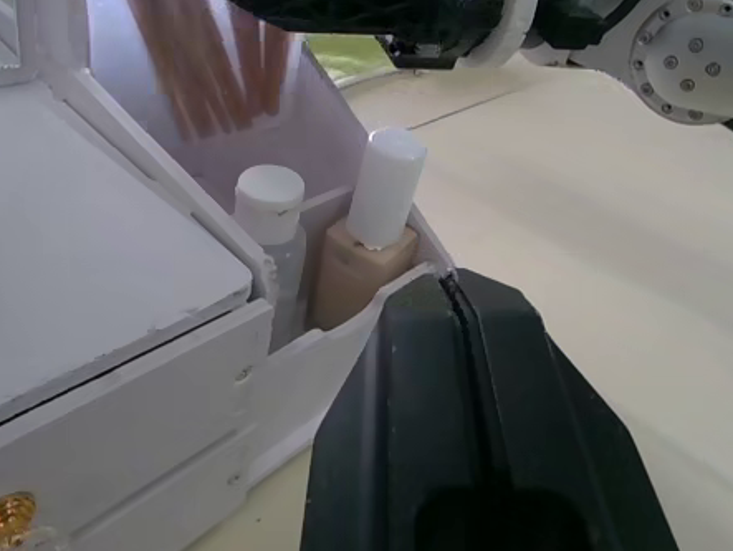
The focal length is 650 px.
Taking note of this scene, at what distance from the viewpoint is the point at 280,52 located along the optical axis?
0.282m

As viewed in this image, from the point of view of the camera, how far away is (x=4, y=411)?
14.0cm

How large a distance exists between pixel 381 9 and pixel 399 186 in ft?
0.226

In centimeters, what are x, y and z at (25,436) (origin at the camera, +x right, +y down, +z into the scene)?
(-7.3, 3.4, 14.3)

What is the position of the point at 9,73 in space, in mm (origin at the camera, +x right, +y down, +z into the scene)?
(-124, -70, 223)

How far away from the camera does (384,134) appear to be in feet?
0.839

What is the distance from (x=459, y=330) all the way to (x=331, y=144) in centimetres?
23.8

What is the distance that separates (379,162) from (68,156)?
4.37 inches

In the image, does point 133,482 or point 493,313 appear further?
point 133,482

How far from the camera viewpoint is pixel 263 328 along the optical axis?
7.73 inches

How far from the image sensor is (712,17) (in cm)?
24.8

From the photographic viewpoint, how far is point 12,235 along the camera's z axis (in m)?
0.174

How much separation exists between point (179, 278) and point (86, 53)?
0.105 m

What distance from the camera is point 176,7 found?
0.242 meters

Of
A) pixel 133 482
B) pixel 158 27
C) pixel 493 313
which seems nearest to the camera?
pixel 493 313

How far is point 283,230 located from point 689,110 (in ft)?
0.594

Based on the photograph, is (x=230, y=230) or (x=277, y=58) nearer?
(x=230, y=230)

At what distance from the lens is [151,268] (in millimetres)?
176

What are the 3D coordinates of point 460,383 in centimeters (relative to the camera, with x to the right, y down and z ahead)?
(1.0, 1.1, 6.9)

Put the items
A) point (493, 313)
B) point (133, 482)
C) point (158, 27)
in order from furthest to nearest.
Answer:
point (158, 27) → point (133, 482) → point (493, 313)

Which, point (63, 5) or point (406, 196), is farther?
point (406, 196)

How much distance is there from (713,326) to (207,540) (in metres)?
0.313

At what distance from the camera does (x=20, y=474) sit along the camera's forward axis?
149 millimetres
